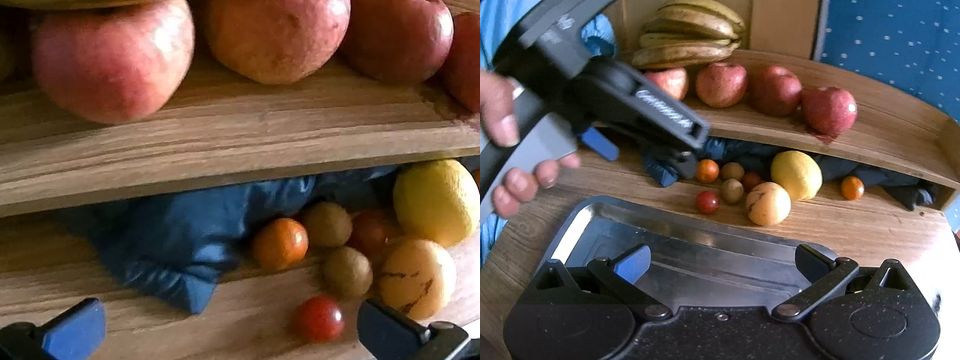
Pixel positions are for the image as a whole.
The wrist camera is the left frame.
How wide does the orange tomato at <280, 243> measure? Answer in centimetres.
Just about 3.1 centimetres.
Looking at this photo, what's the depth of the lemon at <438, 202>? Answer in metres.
Its depth is about 0.203 metres.
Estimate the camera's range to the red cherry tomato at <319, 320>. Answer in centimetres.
I'd estimate 18.7 centimetres.
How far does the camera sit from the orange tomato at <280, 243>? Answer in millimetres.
Somewhere near 198 millimetres.
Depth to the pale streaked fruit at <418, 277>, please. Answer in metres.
Close to 0.187 metres.
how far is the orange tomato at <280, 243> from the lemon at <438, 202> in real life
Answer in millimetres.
Close to 95 millimetres.
